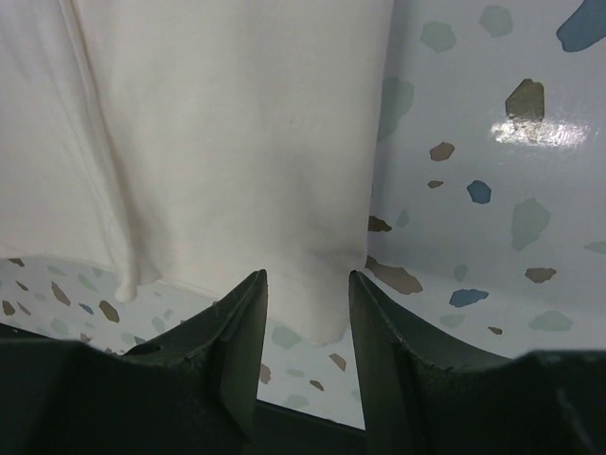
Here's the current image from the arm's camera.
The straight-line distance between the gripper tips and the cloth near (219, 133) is 69 millimeters.
